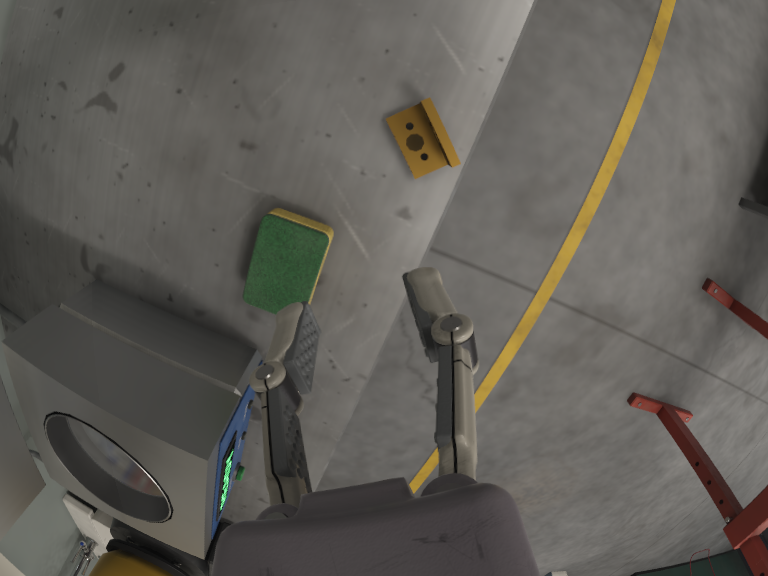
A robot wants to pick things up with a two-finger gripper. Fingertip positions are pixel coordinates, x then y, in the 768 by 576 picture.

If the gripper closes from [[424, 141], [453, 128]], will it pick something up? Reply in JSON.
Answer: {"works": true}

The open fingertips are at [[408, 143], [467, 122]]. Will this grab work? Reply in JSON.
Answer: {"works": true}

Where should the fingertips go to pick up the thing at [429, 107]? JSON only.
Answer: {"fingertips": [[421, 139], [453, 125]]}

